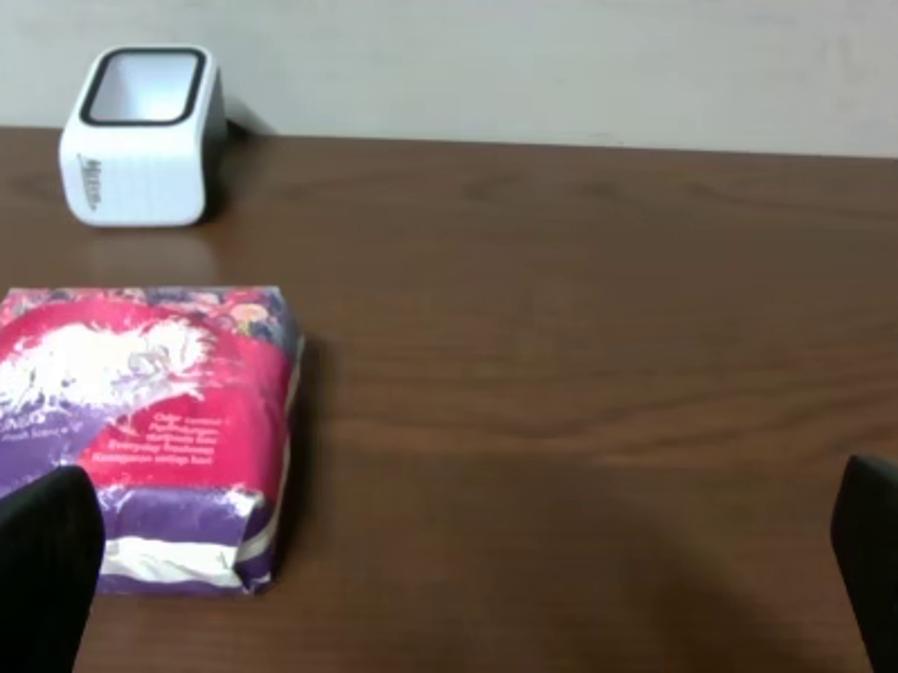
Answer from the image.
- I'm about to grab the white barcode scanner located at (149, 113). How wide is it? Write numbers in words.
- Nine centimetres.
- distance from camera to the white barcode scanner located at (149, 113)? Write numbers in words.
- Forty-seven centimetres.
